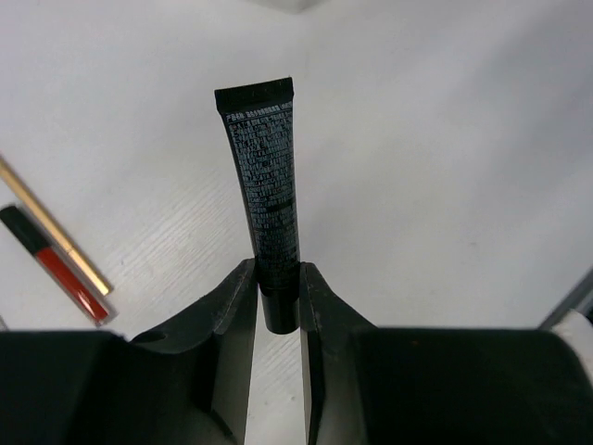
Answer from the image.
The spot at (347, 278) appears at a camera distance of 28.4 cm.
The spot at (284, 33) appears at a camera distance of 28.5 cm.
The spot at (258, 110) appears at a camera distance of 10.5 cm.
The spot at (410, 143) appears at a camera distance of 29.6 cm.
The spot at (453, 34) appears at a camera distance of 30.6 cm.
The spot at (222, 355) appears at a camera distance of 6.8 cm.
